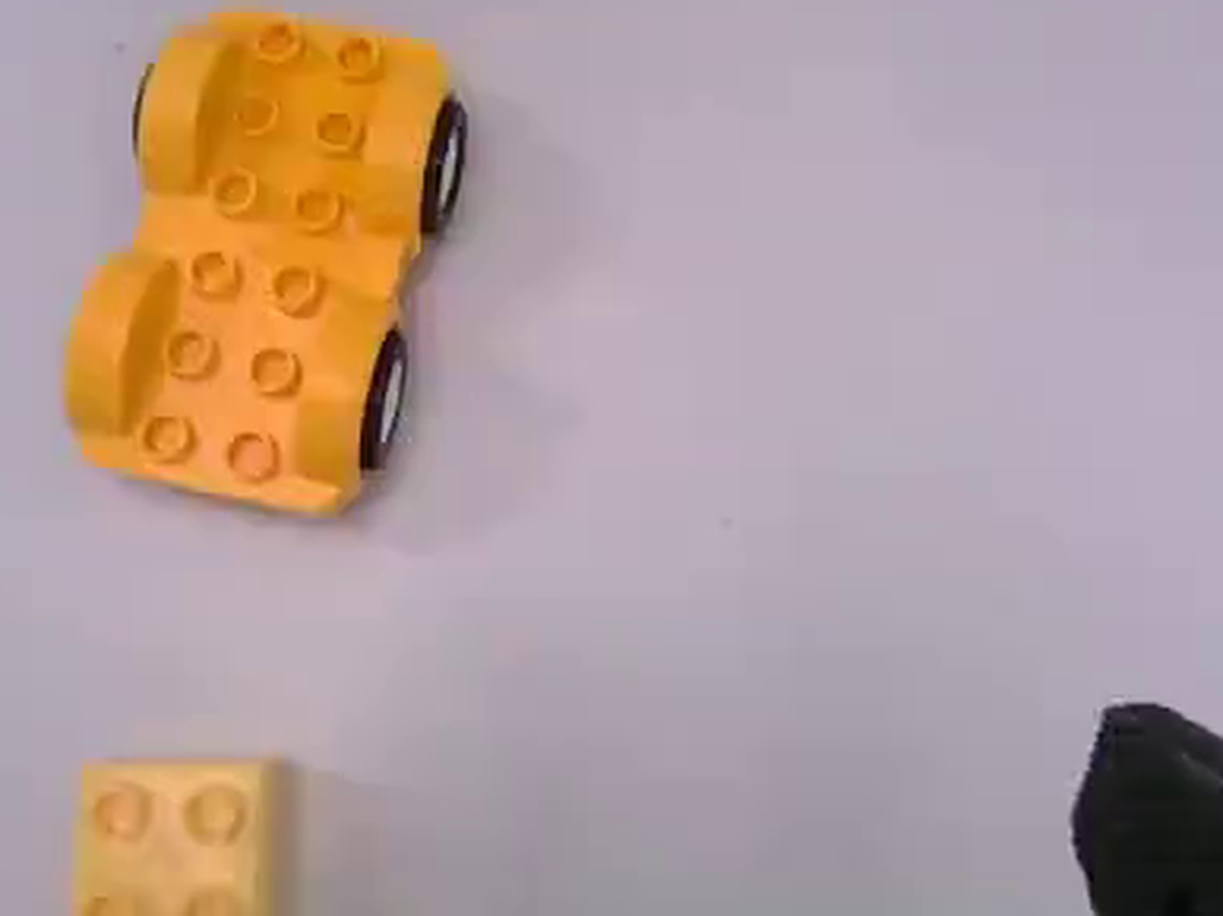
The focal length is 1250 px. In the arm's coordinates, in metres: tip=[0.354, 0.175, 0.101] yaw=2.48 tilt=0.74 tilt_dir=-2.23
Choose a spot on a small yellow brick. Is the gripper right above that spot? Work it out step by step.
Small yellow brick: at (181, 901)
Spot straight below the gripper: (507, 735)
Gap right in the picture ≈ -0.054 m
Gap up in the picture ≈ -0.025 m
Picture right, in the arm's axes = (cos(yaw), sin(yaw)) = (cos(2.48), sin(2.48)) = (-0.789, 0.614)
Picture up, in the arm's axes = (-sin(yaw), cos(yaw)) = (-0.614, -0.789)
Move = gap right · picture right + gap up · picture up = -0.054 · (-0.789, 0.614) + (-0.025) · (-0.614, -0.789) = (0.058, -0.013) m
Goal = tip + move = (0.354, 0.175) + (0.058, -0.013) = (0.412, 0.162) m
Length of the move = √(0.058² + (-0.013)²) = 0.059 m
Lined up (within 0.02 m)? 0.059 ≥ 0.02, so no
